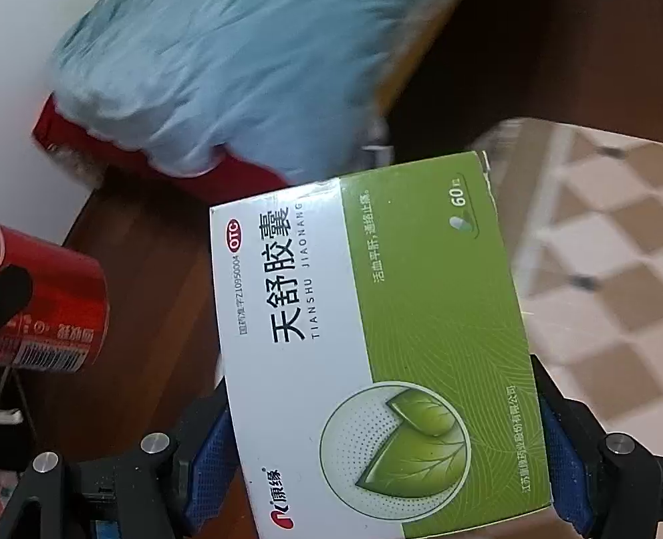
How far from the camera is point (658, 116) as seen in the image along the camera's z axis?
0.675m

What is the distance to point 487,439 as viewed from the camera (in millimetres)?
74

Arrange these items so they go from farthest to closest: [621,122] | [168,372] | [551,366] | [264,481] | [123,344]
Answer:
1. [123,344]
2. [168,372]
3. [621,122]
4. [551,366]
5. [264,481]

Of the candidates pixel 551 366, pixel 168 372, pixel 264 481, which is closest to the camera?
pixel 264 481

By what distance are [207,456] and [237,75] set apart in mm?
431

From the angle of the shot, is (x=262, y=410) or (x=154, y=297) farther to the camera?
(x=154, y=297)

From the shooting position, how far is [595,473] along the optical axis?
0.194 ft

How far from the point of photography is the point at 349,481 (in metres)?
0.078

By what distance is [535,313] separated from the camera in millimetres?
252

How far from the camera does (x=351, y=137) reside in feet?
1.437

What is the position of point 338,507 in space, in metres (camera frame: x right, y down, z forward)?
(0.000, 0.051, 0.077)

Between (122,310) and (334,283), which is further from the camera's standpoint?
(122,310)

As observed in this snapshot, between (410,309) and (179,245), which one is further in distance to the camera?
(179,245)

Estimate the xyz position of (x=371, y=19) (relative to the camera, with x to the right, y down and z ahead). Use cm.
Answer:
(3.7, -27.3, 39.1)

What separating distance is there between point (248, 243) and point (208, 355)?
3.082ft

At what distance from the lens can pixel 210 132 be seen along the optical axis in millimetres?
463

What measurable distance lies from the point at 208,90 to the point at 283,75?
0.109 m

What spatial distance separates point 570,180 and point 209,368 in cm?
87.9

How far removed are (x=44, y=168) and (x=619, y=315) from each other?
188.9cm

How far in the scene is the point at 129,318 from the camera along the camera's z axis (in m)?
1.178

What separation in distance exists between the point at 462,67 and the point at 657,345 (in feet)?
3.373

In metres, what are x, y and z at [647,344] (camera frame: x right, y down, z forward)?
(0.200, 0.051, 0.204)

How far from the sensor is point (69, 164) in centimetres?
148.3
